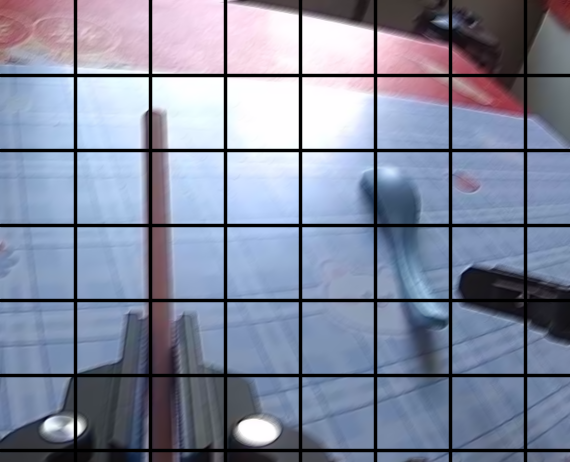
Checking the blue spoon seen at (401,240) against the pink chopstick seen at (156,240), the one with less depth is the pink chopstick.
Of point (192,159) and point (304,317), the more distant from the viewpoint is point (192,159).
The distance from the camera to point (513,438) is 22.4 cm.
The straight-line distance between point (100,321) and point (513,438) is 19.8 cm.
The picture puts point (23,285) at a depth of 18.9 cm.
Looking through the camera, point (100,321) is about 19.2 cm away.
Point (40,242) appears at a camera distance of 20.8 cm.
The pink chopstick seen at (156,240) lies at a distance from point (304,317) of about 10.9 cm.
